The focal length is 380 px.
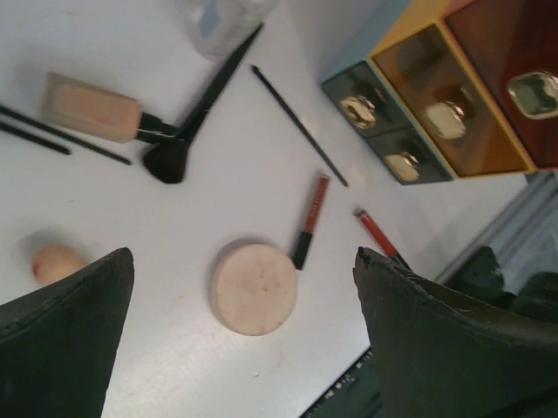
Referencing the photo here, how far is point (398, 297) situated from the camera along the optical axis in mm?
108

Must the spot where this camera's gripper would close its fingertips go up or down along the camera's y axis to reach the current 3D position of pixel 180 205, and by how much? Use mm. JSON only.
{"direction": "up", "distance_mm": 22}

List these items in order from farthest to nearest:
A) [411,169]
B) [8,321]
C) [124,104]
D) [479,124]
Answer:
[411,169], [479,124], [124,104], [8,321]

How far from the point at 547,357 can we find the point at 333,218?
1.187 feet

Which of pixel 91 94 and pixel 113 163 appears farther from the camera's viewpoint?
pixel 113 163

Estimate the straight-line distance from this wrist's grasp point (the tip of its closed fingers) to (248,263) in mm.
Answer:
207

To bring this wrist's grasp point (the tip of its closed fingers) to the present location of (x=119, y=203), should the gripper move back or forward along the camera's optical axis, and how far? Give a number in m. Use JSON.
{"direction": "forward", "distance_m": 0.156}

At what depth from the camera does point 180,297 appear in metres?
0.329

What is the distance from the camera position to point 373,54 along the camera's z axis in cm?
34.1

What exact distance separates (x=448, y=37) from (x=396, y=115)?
9.6 cm

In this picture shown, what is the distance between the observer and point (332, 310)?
414mm

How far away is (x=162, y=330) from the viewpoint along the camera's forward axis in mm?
319

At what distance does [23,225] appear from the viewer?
268mm

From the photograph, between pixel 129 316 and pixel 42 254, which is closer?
pixel 42 254

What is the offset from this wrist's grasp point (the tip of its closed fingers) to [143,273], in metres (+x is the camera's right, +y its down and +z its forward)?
(-0.102, 0.037, 0.164)

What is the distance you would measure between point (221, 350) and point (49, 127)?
0.797 ft

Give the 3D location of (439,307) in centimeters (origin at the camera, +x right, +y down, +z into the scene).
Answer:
(3.6, 2.3, 8.9)

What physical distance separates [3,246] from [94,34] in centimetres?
18.6

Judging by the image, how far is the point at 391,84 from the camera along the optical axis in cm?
35.3

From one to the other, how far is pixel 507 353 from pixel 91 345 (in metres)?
0.101

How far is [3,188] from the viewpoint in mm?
263

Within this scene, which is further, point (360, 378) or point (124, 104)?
point (360, 378)

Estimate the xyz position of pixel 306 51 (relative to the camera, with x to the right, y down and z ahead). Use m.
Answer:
(0.029, -0.169, 0.407)

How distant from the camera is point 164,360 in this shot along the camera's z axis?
0.319m

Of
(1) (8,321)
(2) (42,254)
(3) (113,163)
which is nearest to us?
(1) (8,321)

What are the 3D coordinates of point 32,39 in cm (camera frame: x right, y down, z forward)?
(-19.3, -13.3, 27.6)

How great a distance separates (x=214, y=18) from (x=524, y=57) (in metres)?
0.228
